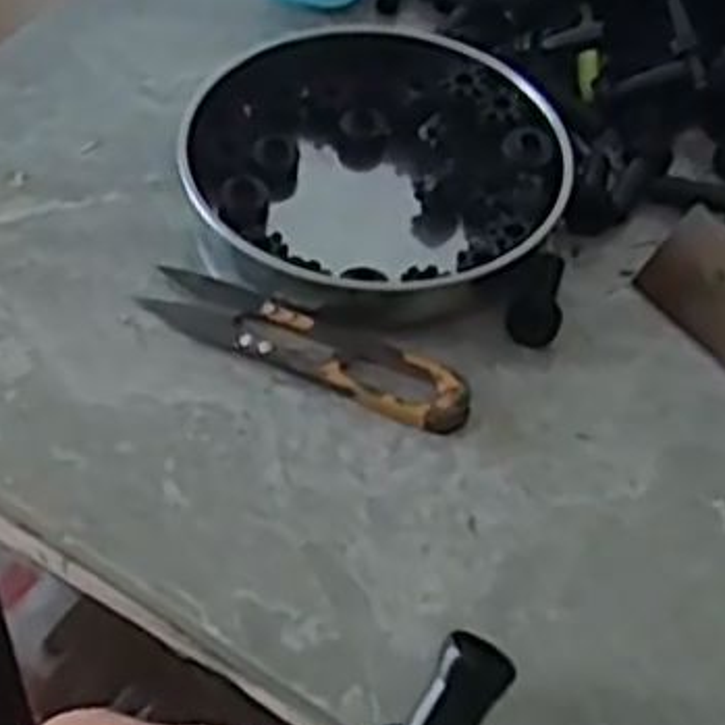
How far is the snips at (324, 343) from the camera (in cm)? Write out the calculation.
Opposite edges: (145, 298), (463, 426)
True span ≈ 11.5 cm
Apparent span = sqrt((463 - 145)^2 + (426 - 298)^2) = 343 px
Focal length ≈ 1310 px
Depth = focal length * true span / apparent span = 1310 * 11.5 / 343 = 43.9 cm
